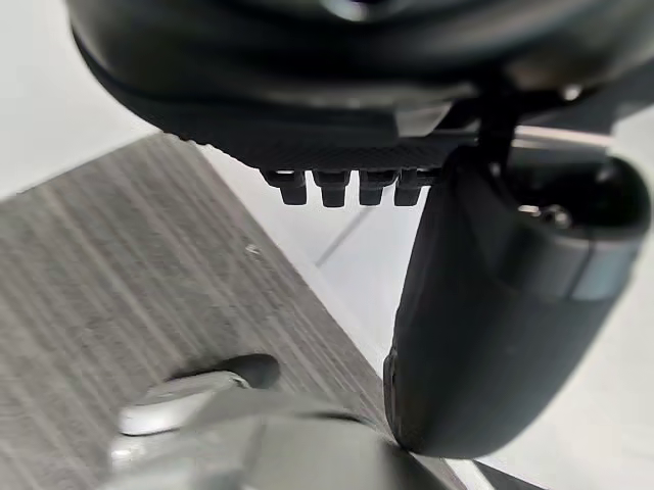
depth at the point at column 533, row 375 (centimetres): 5.0
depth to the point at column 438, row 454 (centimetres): 7.1
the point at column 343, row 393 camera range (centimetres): 62.4
